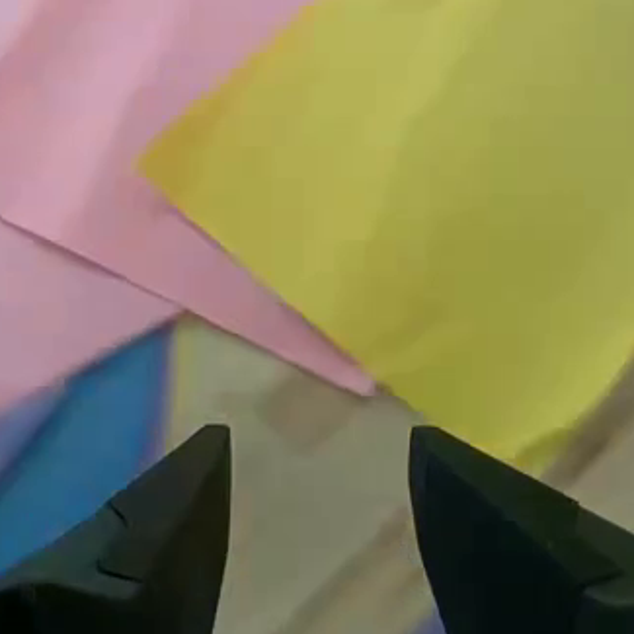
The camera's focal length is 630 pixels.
What's the horizontal offset of the pink sheet located at x=119, y=55 from the tool tip in this view? In millimeters, please. 81 to the left
Which way to the yellow sheet located at x=482, y=157 from the tool tip, left or right? right
Would moving the gripper 100 millimeters in its pointing direction leave it still before the pink sheet located at x=119, y=55? Yes.
Along the approach direction, how far must the gripper still advance to reach the yellow sheet located at x=482, y=157? In millimeters, please. Number only. 227
